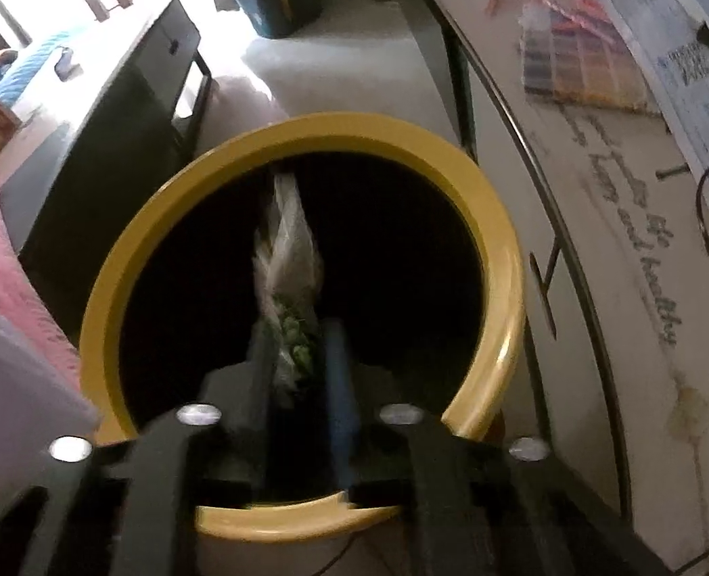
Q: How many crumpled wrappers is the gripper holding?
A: Just one
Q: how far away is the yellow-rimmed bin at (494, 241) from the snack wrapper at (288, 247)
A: In the real scene, the snack wrapper at (288, 247) and the yellow-rimmed bin at (494, 241) are separated by 120 mm, point to point.
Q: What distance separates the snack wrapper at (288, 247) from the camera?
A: The snack wrapper at (288, 247) sits 116 mm from the camera.
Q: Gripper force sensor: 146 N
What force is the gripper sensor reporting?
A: 146 N
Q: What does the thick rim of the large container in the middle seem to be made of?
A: It seems to be made of smooth, shiny plastic.
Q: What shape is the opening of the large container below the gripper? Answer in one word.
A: Round
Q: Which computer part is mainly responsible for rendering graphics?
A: The graphics card (GPU)
